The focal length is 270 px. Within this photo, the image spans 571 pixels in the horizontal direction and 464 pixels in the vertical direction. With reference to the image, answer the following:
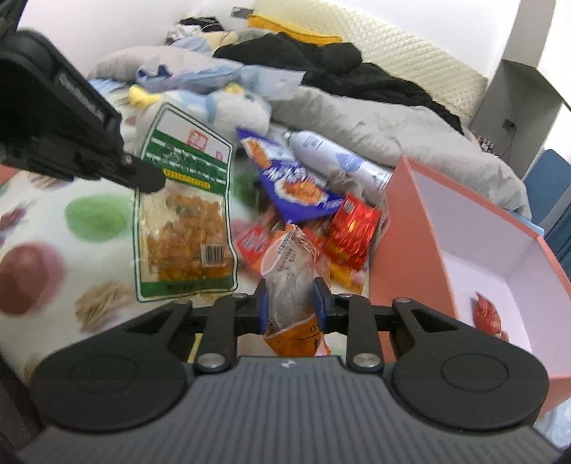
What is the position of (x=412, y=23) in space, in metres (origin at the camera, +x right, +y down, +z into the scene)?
(0.873, -1.410, 1.340)

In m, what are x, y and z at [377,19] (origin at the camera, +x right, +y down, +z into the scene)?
(0.602, -1.406, 1.366)

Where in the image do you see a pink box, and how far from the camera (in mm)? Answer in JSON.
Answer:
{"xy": [403, 257], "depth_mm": 229}

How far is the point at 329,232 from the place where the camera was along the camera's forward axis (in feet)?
1.043

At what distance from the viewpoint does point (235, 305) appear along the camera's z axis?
0.089 m

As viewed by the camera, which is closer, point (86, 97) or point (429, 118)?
point (86, 97)

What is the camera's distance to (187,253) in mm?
183

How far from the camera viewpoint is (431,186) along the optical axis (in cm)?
34.6

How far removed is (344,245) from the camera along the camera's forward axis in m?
0.299

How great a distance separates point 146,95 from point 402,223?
37.5cm

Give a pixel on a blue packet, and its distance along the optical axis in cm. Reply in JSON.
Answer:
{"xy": [296, 189], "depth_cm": 34.2}

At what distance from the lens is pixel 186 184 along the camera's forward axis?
0.621ft

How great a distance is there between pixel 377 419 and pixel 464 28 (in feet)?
7.443

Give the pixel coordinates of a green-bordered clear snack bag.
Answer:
[184, 217]

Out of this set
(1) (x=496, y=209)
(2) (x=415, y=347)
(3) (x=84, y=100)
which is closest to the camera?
(2) (x=415, y=347)

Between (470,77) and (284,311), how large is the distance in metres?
2.152

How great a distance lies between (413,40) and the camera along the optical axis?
1.382 m

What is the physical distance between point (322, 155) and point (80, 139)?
0.377 meters

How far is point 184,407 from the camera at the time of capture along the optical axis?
4.0 cm

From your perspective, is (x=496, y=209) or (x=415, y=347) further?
(x=496, y=209)
